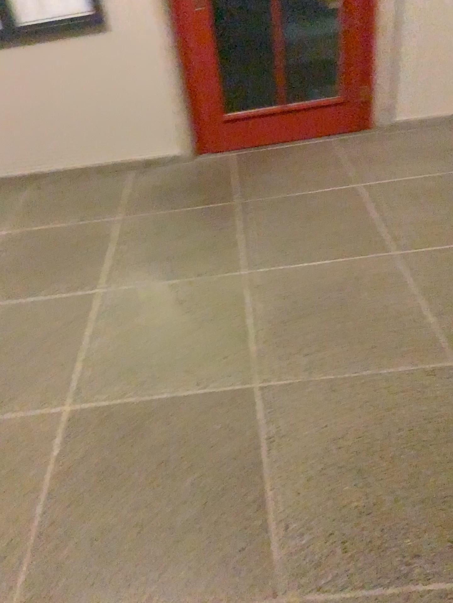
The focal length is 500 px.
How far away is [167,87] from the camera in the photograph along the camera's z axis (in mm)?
3131

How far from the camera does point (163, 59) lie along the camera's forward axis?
119 inches

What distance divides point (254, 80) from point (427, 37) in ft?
3.40

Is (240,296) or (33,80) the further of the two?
(33,80)

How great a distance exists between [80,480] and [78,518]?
13 centimetres

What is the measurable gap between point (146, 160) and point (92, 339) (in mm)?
1730

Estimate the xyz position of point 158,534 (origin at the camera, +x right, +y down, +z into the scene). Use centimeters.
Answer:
(-19, 66, 138)

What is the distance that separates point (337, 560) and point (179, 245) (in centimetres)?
167

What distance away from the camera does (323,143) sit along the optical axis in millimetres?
3291

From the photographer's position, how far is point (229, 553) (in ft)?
4.30

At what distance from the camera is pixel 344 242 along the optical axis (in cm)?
238

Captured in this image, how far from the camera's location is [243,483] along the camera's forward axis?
4.80 ft

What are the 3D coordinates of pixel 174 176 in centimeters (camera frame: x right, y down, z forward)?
(-33, -76, 321)

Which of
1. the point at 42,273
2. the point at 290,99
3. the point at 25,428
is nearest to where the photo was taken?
the point at 25,428

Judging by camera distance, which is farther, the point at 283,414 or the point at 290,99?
the point at 290,99

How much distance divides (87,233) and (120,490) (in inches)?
64.6

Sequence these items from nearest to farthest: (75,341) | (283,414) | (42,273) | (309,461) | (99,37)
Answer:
1. (309,461)
2. (283,414)
3. (75,341)
4. (42,273)
5. (99,37)

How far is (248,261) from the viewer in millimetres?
2354

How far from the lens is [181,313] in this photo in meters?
2.12

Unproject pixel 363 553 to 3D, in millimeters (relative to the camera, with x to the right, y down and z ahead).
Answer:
(350, 657, 1267)

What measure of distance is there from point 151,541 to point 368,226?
175cm

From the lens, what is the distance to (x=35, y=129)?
3221 millimetres

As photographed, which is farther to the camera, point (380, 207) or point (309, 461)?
point (380, 207)
